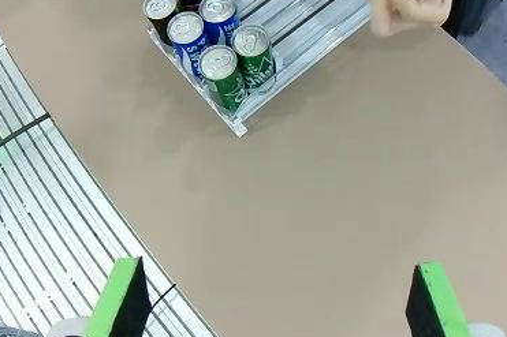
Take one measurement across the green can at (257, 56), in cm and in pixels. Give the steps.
Actual size ≈ 4.5 cm
Endpoints: (240, 63), (271, 52)
Apparent size = √((271 - 240)² + (63 - 52)²) = 33 px
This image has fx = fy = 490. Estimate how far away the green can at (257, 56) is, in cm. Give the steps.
Depth = focal length · actual size / apparent size = 490 · 4.5 / 33 = 66.8 cm
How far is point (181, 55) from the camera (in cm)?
70.5
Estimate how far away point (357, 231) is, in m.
0.69
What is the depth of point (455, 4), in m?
1.69
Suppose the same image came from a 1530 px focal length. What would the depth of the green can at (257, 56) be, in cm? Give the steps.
Depth = focal length · actual size / apparent size = 1530 · 4.5 / 33 = 208.6 cm
